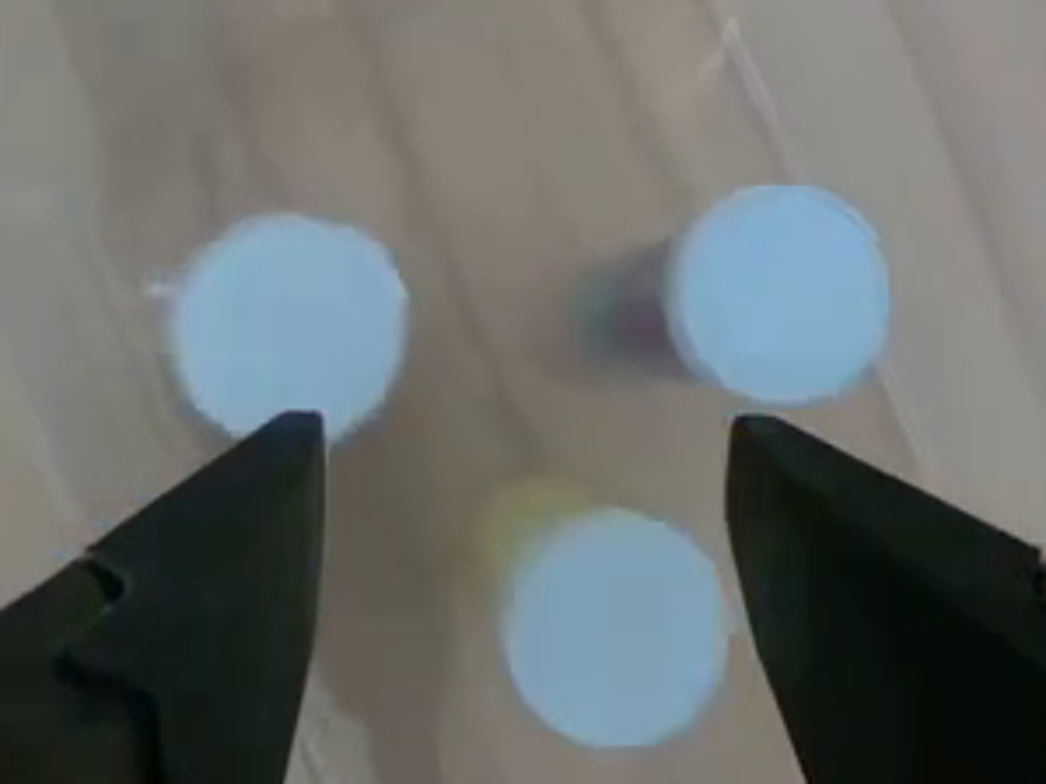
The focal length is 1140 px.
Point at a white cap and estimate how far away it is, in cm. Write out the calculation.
Pixel: (288, 313)
Edges: (169, 321), (403, 330)
Size in pixels = sqrt((403 - 169)**2 + (330 - 321)**2) = 234 px
Physical size ~ 2.6 cm
Depth = focal length * physical size / size in pixels = 1140 * 2.6 / 234 = 12.7 cm
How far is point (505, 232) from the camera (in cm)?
20.0
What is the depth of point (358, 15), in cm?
20.2
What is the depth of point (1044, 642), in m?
0.064
